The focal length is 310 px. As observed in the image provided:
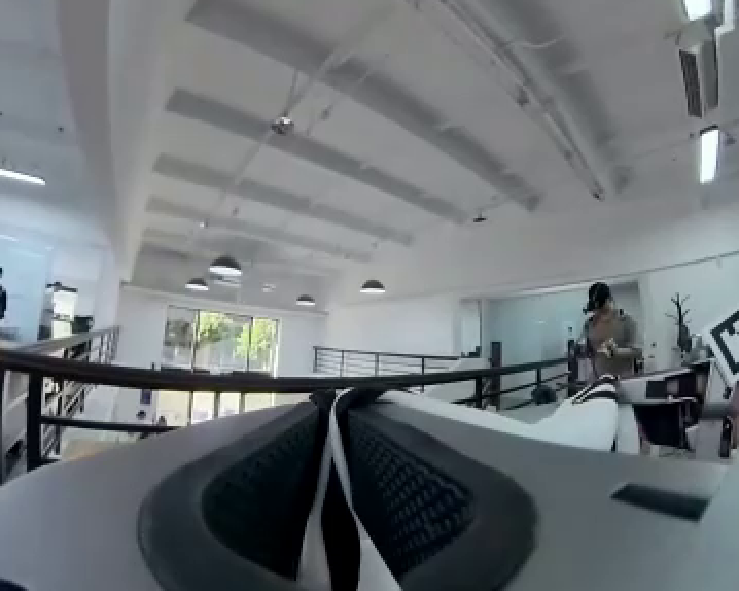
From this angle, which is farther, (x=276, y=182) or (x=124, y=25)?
(x=276, y=182)

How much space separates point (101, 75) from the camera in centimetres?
80.1

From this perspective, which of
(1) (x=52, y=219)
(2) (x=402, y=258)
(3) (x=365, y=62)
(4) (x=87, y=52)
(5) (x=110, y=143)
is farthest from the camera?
(2) (x=402, y=258)

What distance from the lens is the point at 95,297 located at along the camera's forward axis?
4.064 meters

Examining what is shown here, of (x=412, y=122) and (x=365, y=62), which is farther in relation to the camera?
(x=412, y=122)

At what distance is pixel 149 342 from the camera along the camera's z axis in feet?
17.786

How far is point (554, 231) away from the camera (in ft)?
16.202

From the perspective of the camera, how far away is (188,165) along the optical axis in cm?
410.1

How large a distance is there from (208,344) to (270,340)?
1310 mm

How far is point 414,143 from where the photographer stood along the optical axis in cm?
376.1

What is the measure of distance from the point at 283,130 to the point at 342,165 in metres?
2.023

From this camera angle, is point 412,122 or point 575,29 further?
point 412,122

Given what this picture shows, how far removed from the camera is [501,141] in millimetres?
3539

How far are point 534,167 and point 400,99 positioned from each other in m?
2.392

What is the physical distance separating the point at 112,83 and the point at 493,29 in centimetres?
248.0

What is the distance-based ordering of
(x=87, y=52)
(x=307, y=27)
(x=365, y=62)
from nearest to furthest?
(x=87, y=52), (x=307, y=27), (x=365, y=62)

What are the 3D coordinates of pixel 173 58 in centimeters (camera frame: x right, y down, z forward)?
(-188.2, -229.5, 214.5)

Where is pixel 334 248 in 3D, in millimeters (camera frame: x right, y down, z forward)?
(-762, -1039, 6768)

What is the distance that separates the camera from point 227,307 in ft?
20.182

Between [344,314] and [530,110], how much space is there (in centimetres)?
563.2

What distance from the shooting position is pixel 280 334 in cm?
663.7

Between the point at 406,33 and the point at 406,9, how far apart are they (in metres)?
0.242

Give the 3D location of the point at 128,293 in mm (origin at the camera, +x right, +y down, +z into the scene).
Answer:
(-4929, 98, 5345)
